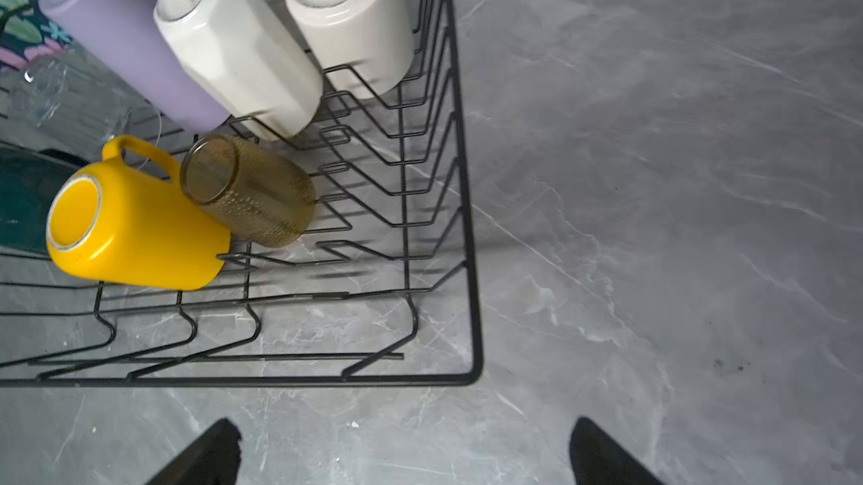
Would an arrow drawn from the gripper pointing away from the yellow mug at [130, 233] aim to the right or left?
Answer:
right
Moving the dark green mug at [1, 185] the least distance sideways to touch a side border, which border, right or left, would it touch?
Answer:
left
